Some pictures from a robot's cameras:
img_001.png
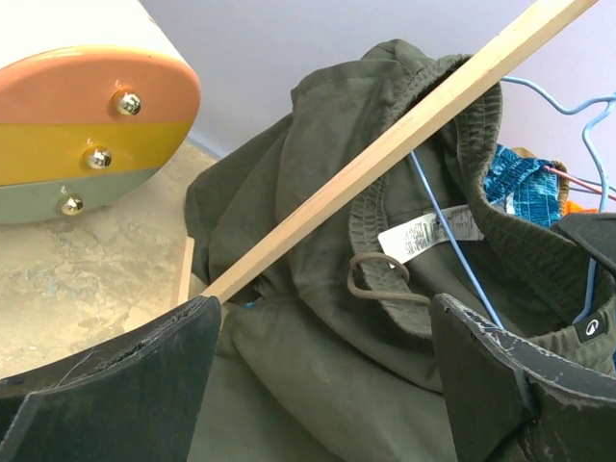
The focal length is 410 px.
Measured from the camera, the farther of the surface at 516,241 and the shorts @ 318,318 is the shorts @ 318,318.
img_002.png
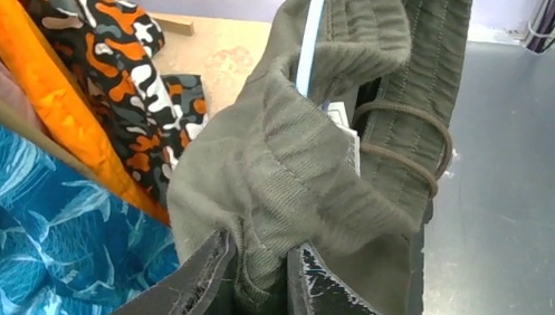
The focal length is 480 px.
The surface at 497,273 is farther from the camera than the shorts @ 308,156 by 42.3 cm.
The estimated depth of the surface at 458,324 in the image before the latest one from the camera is 11.1 cm.
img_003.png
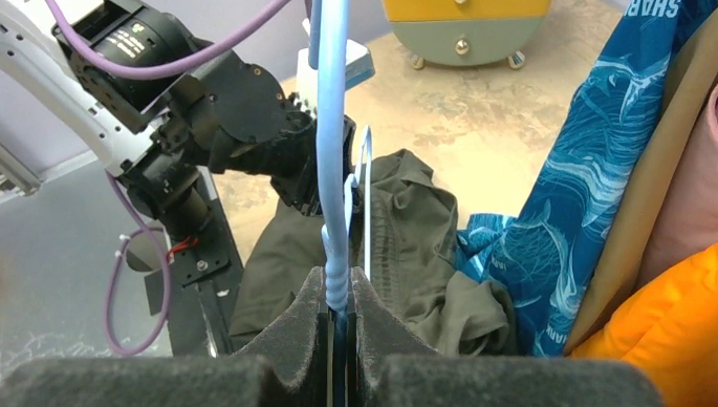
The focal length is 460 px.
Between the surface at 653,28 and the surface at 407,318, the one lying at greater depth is the surface at 407,318.
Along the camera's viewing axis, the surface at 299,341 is 8.2 cm out.
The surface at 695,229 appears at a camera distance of 23.8 cm.
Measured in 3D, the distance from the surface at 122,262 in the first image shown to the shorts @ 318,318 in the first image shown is 27.2 cm.
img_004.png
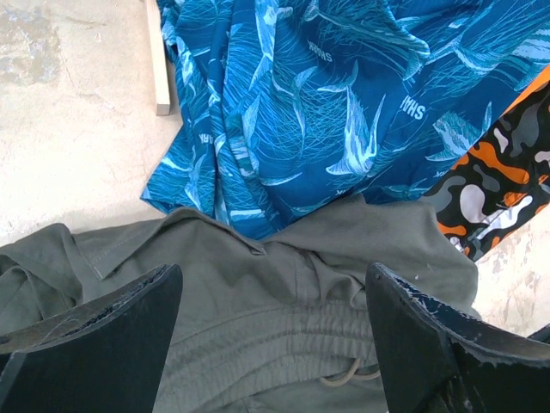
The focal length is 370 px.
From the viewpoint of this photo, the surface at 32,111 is 33.1 cm away.
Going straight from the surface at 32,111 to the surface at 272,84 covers 21.2 cm.
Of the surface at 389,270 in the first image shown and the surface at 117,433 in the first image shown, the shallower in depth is the surface at 117,433 in the first image shown.
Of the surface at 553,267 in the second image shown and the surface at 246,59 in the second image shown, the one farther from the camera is the surface at 246,59 in the second image shown.
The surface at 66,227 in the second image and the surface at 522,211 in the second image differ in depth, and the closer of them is the surface at 66,227 in the second image.
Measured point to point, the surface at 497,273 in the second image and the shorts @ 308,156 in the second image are 51.1 cm apart.
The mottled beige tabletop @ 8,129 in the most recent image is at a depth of 32.1 cm.
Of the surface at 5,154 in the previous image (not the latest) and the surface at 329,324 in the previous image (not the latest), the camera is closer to the surface at 329,324 in the previous image (not the latest).
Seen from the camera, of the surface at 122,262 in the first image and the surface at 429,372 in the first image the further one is the surface at 122,262 in the first image.
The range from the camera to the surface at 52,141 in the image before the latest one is 75.8 cm.
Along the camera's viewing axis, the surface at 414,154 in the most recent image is 26.5 cm out.
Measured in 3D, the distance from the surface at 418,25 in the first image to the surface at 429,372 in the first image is 51.0 cm.
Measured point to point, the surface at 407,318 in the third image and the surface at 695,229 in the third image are 24.4 cm apart.
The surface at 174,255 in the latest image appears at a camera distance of 27.4 cm.
